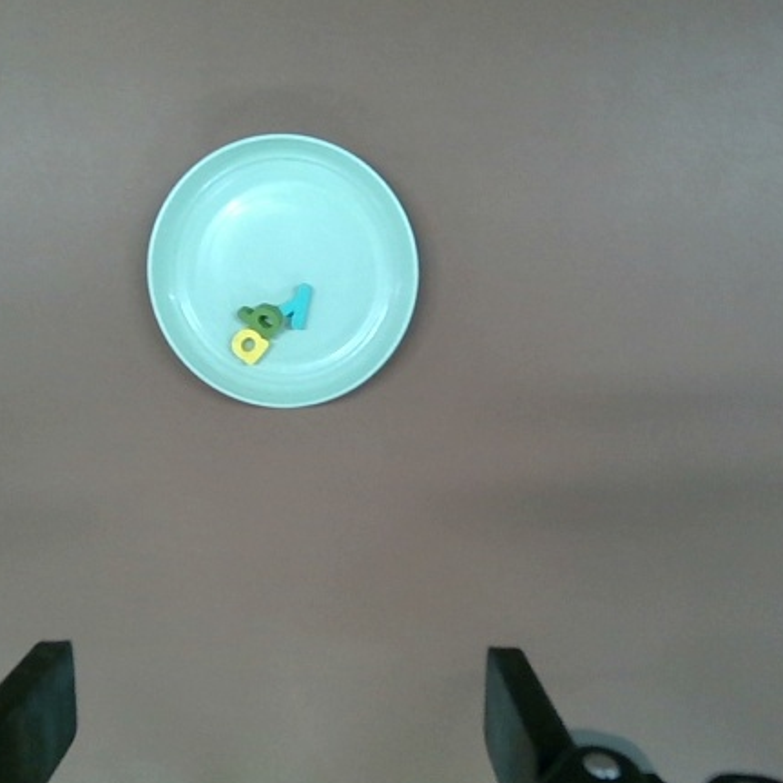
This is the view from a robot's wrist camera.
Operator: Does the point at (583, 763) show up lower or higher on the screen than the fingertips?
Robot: lower
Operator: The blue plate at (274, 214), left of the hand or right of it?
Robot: left
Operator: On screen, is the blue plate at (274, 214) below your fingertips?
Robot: no
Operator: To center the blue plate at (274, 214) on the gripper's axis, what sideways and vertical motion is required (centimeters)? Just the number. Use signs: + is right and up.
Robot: [-3, 16]
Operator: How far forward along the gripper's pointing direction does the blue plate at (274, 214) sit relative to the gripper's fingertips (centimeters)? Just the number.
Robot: 38
